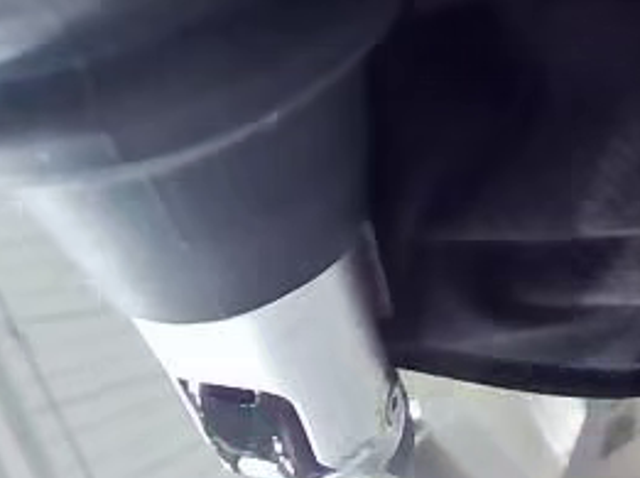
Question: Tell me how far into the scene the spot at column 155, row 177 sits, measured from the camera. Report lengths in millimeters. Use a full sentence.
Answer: In this image, the depth of the spot at column 155, row 177 is roughly 65 millimeters.

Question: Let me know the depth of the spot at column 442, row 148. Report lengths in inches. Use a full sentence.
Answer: The spot at column 442, row 148 lies at roughly 3 inches from the camera.

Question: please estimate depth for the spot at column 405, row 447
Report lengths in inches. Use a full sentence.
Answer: The spot at column 405, row 447 lies at roughly 4 inches from the camera.

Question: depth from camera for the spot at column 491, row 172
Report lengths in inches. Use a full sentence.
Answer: The depth of the spot at column 491, row 172 is 3 inches.

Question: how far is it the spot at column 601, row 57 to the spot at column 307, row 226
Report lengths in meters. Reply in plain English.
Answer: Straight-line distance, the spot at column 601, row 57 to the spot at column 307, row 226: 0.03 meters.

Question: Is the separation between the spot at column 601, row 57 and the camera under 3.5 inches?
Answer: Yes.

